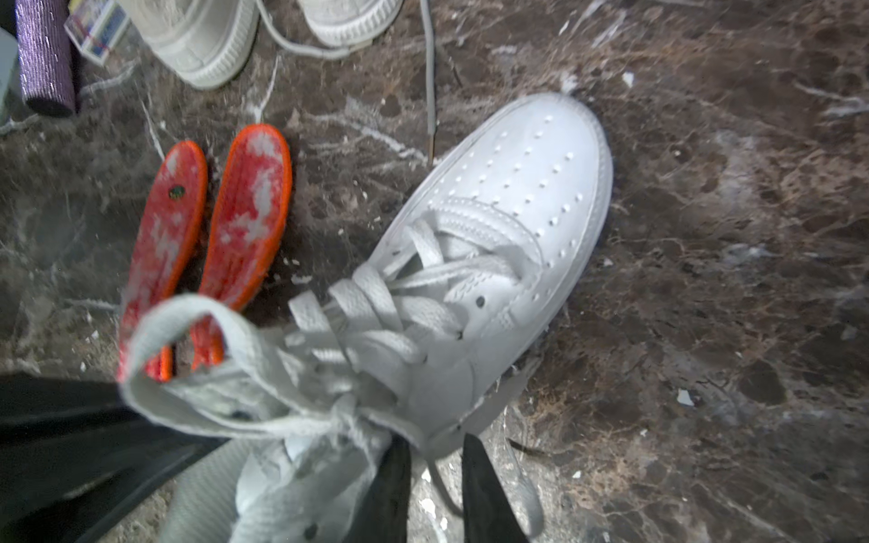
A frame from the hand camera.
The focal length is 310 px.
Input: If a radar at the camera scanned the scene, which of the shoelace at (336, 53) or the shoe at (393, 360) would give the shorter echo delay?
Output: the shoe
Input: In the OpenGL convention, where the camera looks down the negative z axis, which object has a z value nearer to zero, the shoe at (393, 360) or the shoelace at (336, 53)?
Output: the shoe
